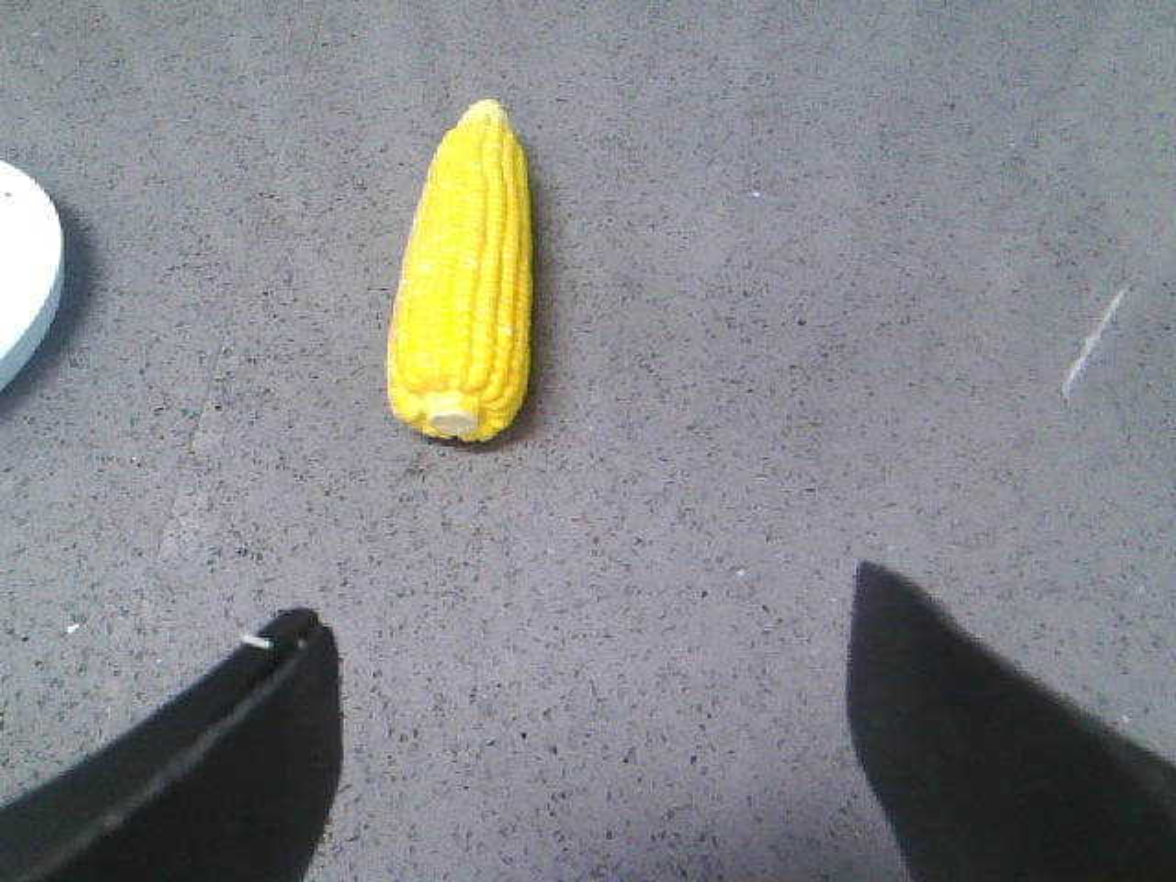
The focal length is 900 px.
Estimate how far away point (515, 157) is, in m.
0.390
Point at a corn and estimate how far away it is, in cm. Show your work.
Position in the image: (460, 339)
Edge pixels: (402, 267), (529, 272)
Apparent size = sqrt((529 - 402)^2 + (272 - 267)^2) = 127 px
Real size ≈ 4.8 cm
Distance = focal length * real size / apparent size = 900 * 4.8 / 127 = 34.0 cm
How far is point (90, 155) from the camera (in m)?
0.439
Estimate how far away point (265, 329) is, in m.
0.373
